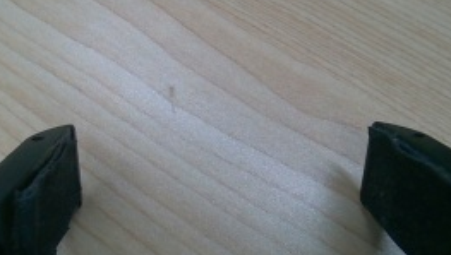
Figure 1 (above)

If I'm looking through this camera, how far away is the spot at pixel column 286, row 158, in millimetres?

The camera is 112 millimetres from the spot at pixel column 286, row 158.

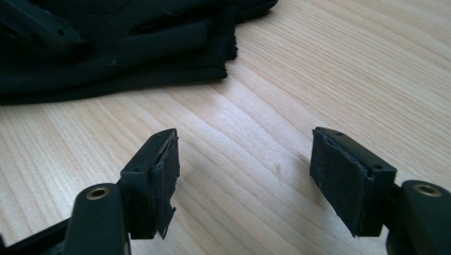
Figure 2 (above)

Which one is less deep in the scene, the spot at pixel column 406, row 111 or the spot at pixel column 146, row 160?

The spot at pixel column 146, row 160 is the nearer one.

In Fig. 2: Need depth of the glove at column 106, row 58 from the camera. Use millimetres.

134 millimetres.

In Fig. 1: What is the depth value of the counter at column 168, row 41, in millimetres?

128 millimetres from the camera.

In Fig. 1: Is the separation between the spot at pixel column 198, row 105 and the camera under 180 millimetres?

yes

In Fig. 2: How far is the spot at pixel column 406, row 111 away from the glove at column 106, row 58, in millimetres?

Looks like 169 millimetres.

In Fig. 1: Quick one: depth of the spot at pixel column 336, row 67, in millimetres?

Its depth is about 129 millimetres.

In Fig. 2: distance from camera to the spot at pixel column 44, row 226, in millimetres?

About 101 millimetres.

